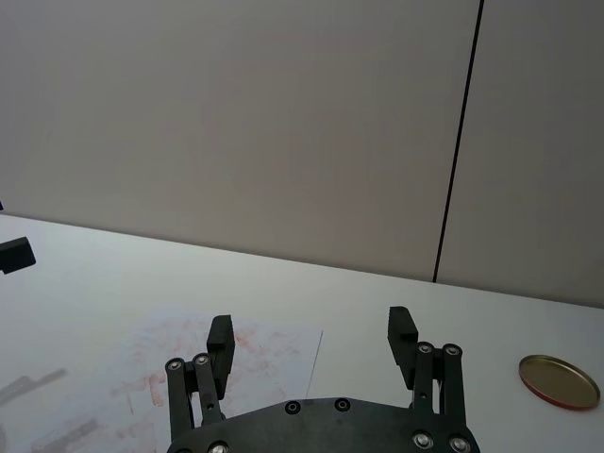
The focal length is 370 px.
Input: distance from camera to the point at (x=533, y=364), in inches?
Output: 14.8 inches, roughly.
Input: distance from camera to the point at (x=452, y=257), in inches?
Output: 20.3 inches, roughly.
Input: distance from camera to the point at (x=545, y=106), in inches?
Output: 16.5 inches, roughly.
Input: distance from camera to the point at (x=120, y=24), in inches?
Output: 20.4 inches, roughly.
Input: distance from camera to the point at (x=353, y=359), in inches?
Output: 15.3 inches, roughly.
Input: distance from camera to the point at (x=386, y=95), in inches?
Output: 18.2 inches, roughly.
